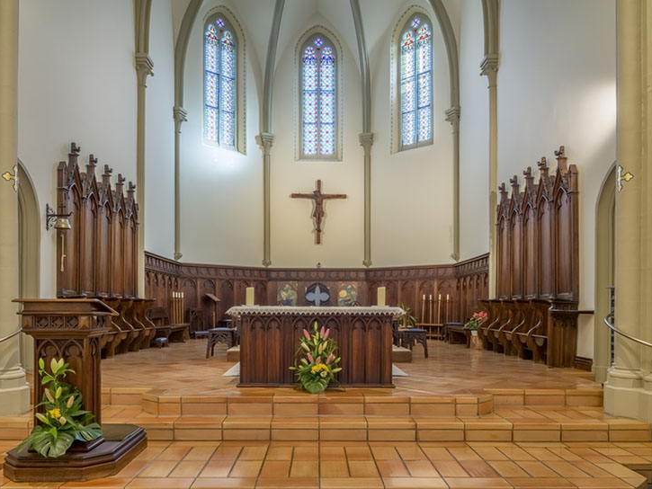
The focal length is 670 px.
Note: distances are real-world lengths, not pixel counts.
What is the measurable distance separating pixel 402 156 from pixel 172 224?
619 cm

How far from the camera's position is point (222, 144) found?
56.4 feet

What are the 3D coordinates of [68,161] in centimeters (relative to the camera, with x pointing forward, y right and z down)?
(960, -371, -120)

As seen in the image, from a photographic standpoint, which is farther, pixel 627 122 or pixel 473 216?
pixel 473 216

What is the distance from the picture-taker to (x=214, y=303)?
53.6 feet

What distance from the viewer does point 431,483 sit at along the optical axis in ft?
16.4

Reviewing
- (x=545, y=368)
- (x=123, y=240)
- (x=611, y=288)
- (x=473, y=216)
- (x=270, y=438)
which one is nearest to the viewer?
(x=270, y=438)

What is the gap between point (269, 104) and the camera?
707 inches

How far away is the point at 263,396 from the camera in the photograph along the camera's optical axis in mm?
6951

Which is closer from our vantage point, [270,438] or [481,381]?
[270,438]

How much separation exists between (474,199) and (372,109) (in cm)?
491

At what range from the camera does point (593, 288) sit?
8959 mm

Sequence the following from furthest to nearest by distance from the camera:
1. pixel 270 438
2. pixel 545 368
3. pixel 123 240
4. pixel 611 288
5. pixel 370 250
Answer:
pixel 370 250
pixel 123 240
pixel 545 368
pixel 611 288
pixel 270 438

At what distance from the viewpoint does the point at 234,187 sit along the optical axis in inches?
681

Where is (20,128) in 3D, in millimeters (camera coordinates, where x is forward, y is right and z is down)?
(8150, -3748, -1428)

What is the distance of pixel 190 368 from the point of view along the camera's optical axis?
30.8 ft

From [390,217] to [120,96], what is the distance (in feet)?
26.4

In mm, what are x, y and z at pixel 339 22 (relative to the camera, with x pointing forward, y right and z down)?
(18051, 364, -6014)

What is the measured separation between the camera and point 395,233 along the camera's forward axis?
17.5m

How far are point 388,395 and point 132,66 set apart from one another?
8.69 m

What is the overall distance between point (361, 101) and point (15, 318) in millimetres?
13074

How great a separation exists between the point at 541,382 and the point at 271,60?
12.5 meters

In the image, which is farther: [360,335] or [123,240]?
[123,240]
